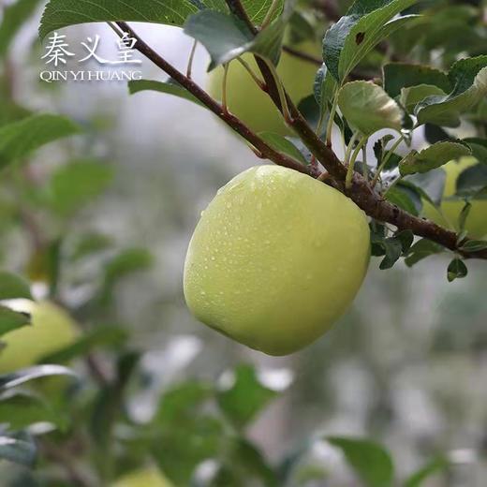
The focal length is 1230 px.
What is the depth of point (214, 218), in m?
0.55
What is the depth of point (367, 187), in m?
0.55
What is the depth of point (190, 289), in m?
0.55
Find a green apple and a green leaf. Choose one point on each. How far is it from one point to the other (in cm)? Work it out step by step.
Green apple: at (275, 259), depth ≈ 52.6 cm
Green leaf: at (236, 36), depth ≈ 49.0 cm
Gap across the image ≈ 9.1 cm
Depth gap = 52.6 − 49.0 = 3.6 cm
Total distance = √(gap across the image² + depth gap²) = √(9.1² + 3.6²) = 9.8 cm
